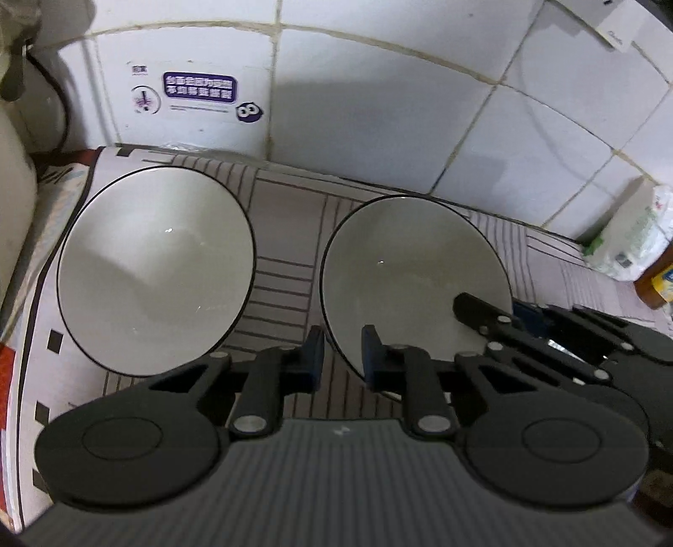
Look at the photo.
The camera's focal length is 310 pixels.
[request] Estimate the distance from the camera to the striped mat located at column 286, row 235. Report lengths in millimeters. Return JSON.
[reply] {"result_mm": 224}
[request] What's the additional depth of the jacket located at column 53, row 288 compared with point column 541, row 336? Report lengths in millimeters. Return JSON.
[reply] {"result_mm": null}
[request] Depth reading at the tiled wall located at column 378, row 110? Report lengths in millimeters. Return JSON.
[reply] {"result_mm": 207}
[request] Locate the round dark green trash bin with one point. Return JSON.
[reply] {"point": null}
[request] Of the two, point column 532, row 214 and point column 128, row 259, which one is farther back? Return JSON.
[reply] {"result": "point column 532, row 214"}
